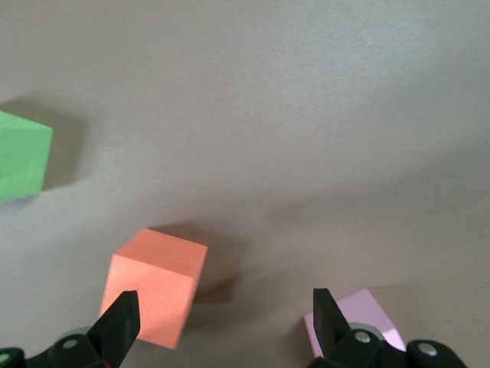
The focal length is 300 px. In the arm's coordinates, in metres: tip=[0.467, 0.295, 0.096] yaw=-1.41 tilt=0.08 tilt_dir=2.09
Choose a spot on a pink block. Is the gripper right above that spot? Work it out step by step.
Pink block: at (360, 307)
Going straight down, the gripper lands at: (242, 236)
Error right in the image ≈ 0.101 m
Error up in the image ≈ -0.056 m
Image right, in the arm's axes = (cos(yaw), sin(yaw)) = (cos(-1.41), sin(-1.41)) = (0.160, -0.987)
Image up, in the arm's axes = (-sin(yaw), cos(yaw)) = (0.987, 0.160)
Move = error right · image right + error up · image up = 0.101 · (0.160, -0.987) + (-0.056) · (0.987, 0.160) = (-0.039, -0.109) m
Goal = tip + move = (0.467, 0.295) + (-0.039, -0.109) = (0.428, 0.186) m
Distance to move = √((-0.039)² + (-0.109)²) = 0.116 m
Lined up (within 0.02 m)? 0.116 ≥ 0.02, so no
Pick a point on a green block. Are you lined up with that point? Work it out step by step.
Green block: at (24, 138)
Going straight down, the gripper lands at: (242, 236)
Error right in the image ≈ -0.166 m
Error up in the image ≈ 0.088 m
Image right, in the arm's axes = (cos(yaw), sin(yaw)) = (cos(-1.41), sin(-1.41)) = (0.160, -0.987)
Image up, in the arm's axes = (-sin(yaw), cos(yaw)) = (0.987, 0.160)
Move = error right · image right + error up · image up = -0.166 · (0.160, -0.987) + 0.088 · (0.987, 0.160) = (0.060, 0.178) m
Goal = tip + move = (0.467, 0.295) + (0.060, 0.178) = (0.527, 0.473) m
Distance to move = √(0.060² + 0.178²) = 0.188 m
Lined up (within 0.02 m)? 0.188 ≥ 0.02, so no
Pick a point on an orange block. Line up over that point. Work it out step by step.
Orange block: at (158, 264)
Going straight down, the gripper lands at: (242, 236)
Error right in the image ≈ -0.055 m
Error up in the image ≈ -0.004 m
Image right, in the arm's axes = (cos(yaw), sin(yaw)) = (cos(-1.41), sin(-1.41)) = (0.160, -0.987)
Image up, in the arm's axes = (-sin(yaw), cos(yaw)) = (0.987, 0.160)
Move = error right · image right + error up · image up = -0.055 · (0.160, -0.987) + (-0.004) · (0.987, 0.160) = (-0.013, 0.054) m
Goal = tip + move = (0.467, 0.295) + (-0.013, 0.054) = (0.454, 0.349) m
Distance to move = √((-0.013)² + 0.054²) = 0.056 m
Already lined up (within 0.02 m)? 0.056 ≥ 0.02, so no
